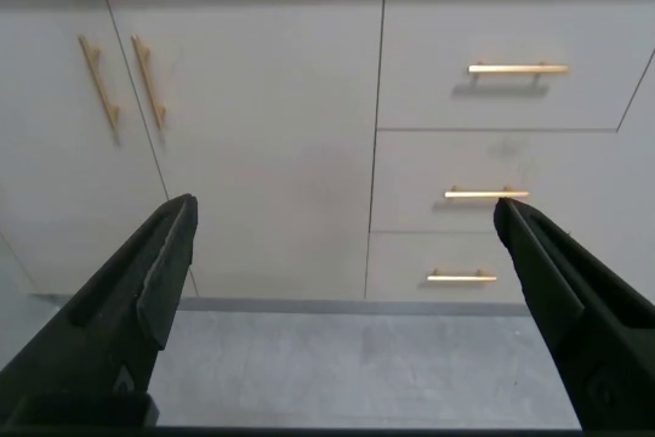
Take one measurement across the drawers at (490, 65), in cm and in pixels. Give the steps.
Physical size: about 37.0 cm
Edges: (382, 66), (644, 65)
Apparent size = sqrt((644 - 382)^2 + (66 - 65)^2) = 262 px
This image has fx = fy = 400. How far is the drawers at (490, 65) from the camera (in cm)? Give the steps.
Depth = focal length * physical size / apparent size = 400 * 37.0 / 262 = 56.5 cm
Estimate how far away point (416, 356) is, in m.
0.870
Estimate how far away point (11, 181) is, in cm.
73.9
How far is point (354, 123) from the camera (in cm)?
62.4
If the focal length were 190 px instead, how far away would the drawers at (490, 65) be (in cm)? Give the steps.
Depth = focal length * physical size / apparent size = 190 * 37.0 / 262 = 26.8 cm
